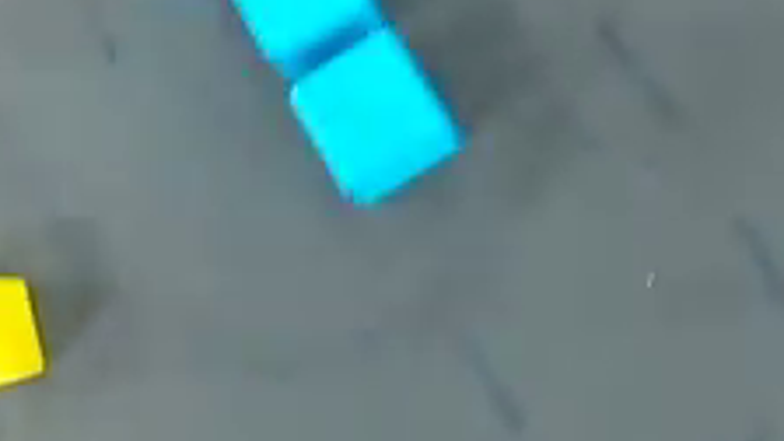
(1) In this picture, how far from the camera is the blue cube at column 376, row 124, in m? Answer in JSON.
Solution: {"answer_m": 0.176}
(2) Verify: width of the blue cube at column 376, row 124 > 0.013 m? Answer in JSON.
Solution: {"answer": true}
